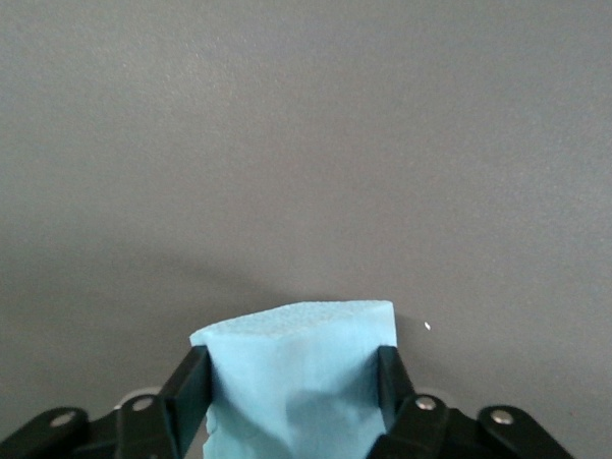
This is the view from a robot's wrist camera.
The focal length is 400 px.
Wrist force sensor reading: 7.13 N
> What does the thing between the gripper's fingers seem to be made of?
Soft cloth or paper-like material
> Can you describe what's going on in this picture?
A black two-fingered gripper reaches in from the bottom of the view, with a light blue, cloth-like item between its fingers. Behind it is a plain grey surface with soft shadows and a tiny white speck.
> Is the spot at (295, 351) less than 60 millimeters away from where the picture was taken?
No.
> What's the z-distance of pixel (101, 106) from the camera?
Around 202 millimeters.
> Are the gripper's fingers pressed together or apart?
The fingers are apart, with a light blue item between them.
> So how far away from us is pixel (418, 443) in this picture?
Somewhere near 91 millimeters.
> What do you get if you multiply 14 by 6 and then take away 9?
You get 75, since 14 times 6 is 84 and 84 minus 9 is 75.
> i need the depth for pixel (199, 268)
It's about 199 millimeters away.
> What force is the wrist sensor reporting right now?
7.13 N
